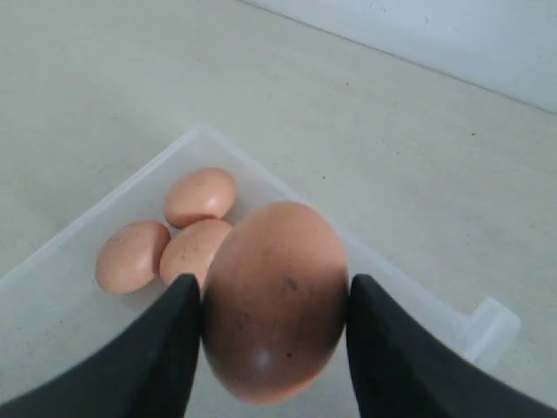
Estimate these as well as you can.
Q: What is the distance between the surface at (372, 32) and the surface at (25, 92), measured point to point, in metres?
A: 0.354 m.
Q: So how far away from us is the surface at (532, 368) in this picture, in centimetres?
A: 26.3 cm.
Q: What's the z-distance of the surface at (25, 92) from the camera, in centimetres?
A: 44.6 cm.
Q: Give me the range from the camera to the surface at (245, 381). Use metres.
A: 0.069 m.
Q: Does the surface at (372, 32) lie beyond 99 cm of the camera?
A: No.
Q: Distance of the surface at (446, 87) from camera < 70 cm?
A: Yes.
